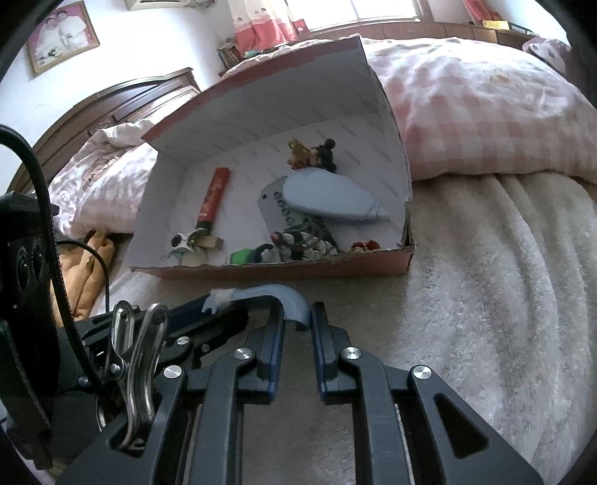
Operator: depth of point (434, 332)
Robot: ~11.1 centimeters.
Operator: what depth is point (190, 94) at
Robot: ~137.0 centimeters.
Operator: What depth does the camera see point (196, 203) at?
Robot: ~25.5 centimeters.
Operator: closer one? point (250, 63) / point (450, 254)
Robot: Point (450, 254).
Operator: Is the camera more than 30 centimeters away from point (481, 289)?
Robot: No.
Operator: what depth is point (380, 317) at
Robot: ~13.2 centimeters.
